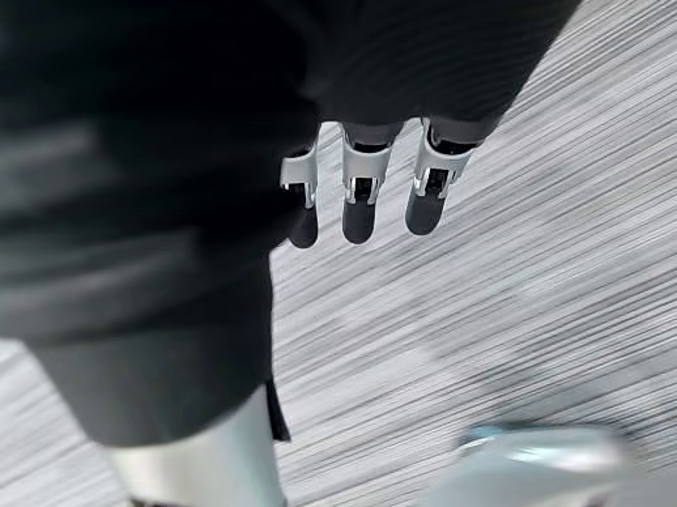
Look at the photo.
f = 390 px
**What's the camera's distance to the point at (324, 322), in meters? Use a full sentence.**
From the viewpoint of this photo, the point at (324, 322) is 0.636 meters away.

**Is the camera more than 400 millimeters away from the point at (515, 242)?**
Yep.

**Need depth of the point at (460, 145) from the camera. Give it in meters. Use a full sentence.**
From the viewpoint of this photo, the point at (460, 145) is 0.141 meters away.

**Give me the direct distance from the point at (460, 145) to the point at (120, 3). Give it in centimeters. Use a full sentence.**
The point at (460, 145) and the point at (120, 3) sit about 12.1 centimeters from each other.

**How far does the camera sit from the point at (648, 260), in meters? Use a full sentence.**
Along the camera's viewing axis, the point at (648, 260) is 0.493 meters out.

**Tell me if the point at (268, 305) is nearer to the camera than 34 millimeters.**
Nope.

